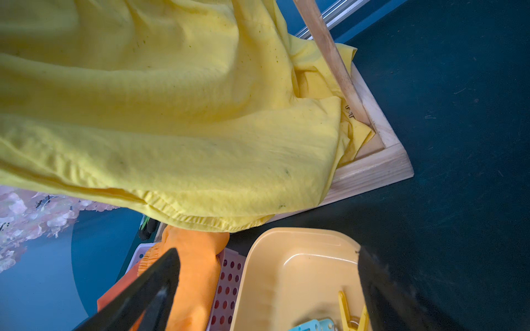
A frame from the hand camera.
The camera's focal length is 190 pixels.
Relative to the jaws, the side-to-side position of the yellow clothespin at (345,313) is 9 cm to the right.
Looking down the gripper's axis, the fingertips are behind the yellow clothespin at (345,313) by 5 cm.
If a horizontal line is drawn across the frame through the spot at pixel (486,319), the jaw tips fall above it.
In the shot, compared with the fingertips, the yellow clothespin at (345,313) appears lower.
